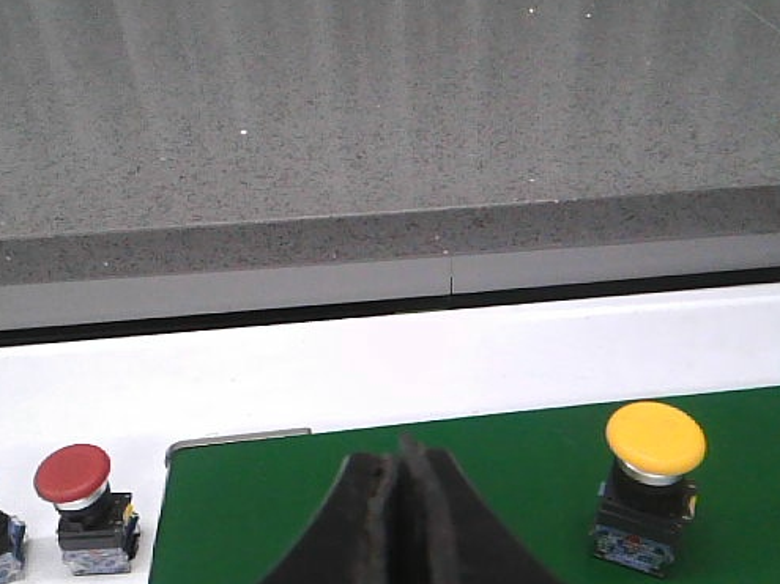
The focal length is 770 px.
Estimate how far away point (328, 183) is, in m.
0.60
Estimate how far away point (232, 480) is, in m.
0.41
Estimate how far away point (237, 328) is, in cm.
61.7
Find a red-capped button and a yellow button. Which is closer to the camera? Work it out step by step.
Red-capped button: at (71, 473), depth ≈ 41.0 cm
Yellow button: at (650, 433), depth ≈ 31.9 cm
Compare the depths: 31.9 < 41.0
Closer: yellow button
